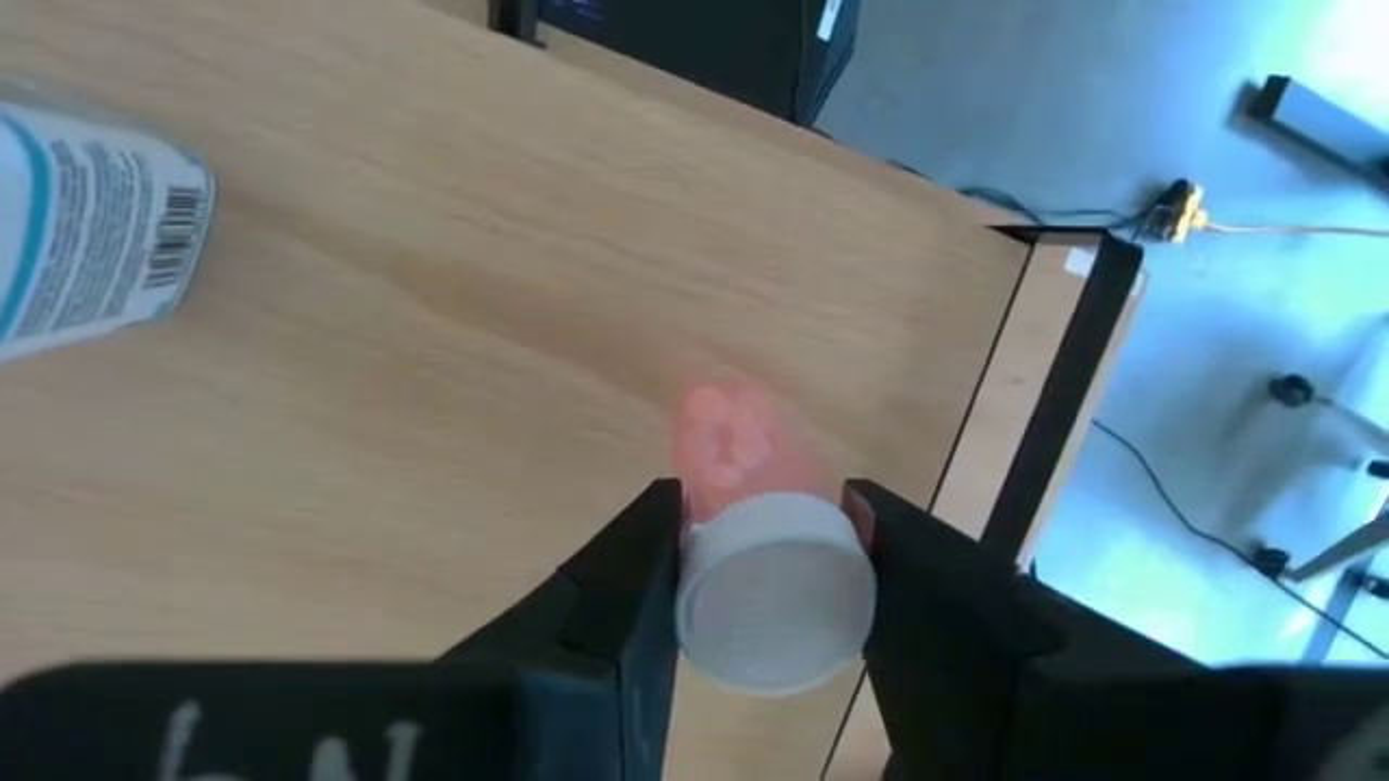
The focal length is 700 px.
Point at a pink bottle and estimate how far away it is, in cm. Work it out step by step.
Location: (747, 541)
Edges: (685, 537), (855, 535)
Span in the image = √((855 − 685)² + (537 − 535)²) = 170 px
Physical span ≈ 2.0 cm
Depth = focal length × physical span / span in the image = 700 × 2.0 / 170 = 8.2 cm
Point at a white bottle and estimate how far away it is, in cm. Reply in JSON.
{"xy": [90, 196], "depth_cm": 9.8}
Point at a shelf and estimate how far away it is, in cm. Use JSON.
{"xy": [435, 326], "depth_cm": 15.3}
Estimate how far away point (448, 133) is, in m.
0.145
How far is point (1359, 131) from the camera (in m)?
1.275
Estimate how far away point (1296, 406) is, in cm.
140.0
